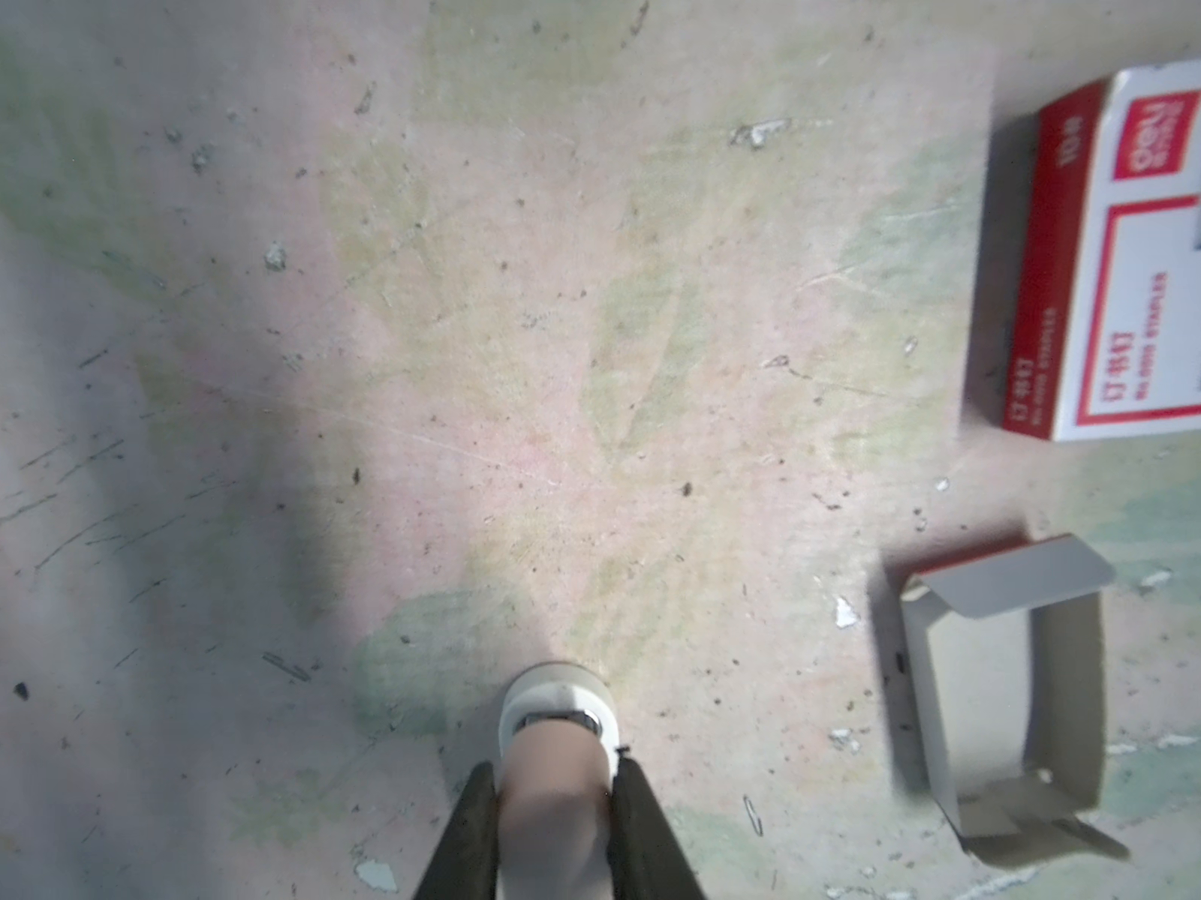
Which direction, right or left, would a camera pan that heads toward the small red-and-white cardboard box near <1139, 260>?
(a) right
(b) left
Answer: a
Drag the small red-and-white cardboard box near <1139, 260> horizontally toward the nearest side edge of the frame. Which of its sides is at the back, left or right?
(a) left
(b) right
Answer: a
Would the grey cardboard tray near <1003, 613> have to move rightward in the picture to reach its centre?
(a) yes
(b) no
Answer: b
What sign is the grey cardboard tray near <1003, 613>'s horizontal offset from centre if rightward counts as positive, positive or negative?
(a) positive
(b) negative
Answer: a
